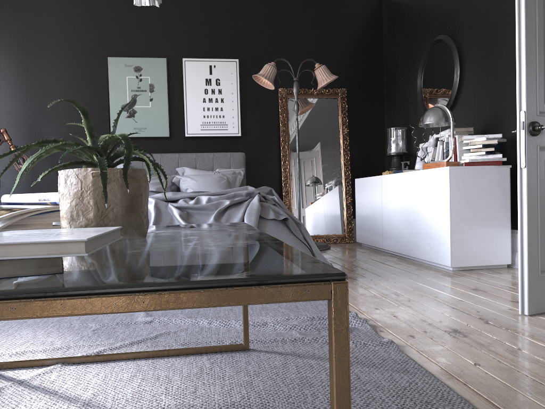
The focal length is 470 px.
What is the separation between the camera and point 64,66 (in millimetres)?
6184

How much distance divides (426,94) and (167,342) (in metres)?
4.53

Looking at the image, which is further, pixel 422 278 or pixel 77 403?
pixel 422 278

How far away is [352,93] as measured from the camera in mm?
6791

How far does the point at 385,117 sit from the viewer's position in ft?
22.6

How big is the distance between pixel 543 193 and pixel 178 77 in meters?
5.05

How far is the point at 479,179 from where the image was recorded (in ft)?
13.0

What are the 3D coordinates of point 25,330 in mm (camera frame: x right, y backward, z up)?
(-1297, -2482, -615)

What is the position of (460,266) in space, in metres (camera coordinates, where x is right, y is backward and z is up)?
(1.58, -3.96, -0.44)

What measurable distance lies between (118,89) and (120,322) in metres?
4.49

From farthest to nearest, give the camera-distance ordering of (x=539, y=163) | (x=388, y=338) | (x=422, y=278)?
1. (x=422, y=278)
2. (x=539, y=163)
3. (x=388, y=338)

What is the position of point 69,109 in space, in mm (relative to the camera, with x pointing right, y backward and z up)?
(-2666, -6213, 1368)

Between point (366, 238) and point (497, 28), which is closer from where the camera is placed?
point (497, 28)

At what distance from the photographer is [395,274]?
393 cm

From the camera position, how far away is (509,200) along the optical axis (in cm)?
401

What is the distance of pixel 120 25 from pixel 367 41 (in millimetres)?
3432

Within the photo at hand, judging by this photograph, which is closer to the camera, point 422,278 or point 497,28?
point 422,278

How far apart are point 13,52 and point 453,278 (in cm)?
593

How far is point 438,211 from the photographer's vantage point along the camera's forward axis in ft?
13.5

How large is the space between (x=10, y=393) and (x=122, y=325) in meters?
0.87

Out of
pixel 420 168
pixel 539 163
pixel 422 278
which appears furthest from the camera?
pixel 420 168

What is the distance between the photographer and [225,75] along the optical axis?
646 centimetres

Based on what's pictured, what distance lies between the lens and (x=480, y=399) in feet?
5.00
